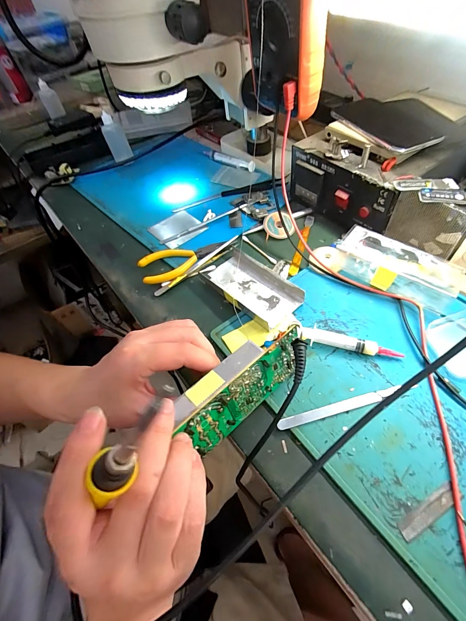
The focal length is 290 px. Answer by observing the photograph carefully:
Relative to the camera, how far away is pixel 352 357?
278 mm

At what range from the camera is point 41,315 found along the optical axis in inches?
46.10

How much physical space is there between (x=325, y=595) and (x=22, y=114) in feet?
3.95

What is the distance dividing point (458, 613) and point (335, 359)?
188 millimetres

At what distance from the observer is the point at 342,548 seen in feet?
0.63

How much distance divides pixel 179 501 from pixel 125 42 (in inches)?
16.14

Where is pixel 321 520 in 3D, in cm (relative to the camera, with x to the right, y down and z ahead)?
(6.8, 15.8, 20.7)

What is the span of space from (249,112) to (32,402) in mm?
456

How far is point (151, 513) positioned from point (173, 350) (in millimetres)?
110

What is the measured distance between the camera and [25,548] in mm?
254

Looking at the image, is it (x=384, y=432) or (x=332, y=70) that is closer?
(x=384, y=432)

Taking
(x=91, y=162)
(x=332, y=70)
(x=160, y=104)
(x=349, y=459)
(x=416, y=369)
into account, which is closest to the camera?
(x=349, y=459)

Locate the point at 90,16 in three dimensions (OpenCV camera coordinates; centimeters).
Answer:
(-13.4, -28.5, 30.1)

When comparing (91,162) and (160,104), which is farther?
(91,162)

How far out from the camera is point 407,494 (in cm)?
20.3

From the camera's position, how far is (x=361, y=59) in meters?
0.38

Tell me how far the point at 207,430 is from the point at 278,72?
363 mm

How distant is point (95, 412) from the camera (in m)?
0.17

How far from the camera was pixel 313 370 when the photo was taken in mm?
277

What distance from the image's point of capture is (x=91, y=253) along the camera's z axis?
0.43m

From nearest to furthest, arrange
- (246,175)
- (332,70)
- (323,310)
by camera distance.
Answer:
(323,310) → (332,70) → (246,175)

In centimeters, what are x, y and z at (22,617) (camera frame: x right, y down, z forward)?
(-15.2, 22.6, 22.8)

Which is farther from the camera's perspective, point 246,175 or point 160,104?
point 246,175
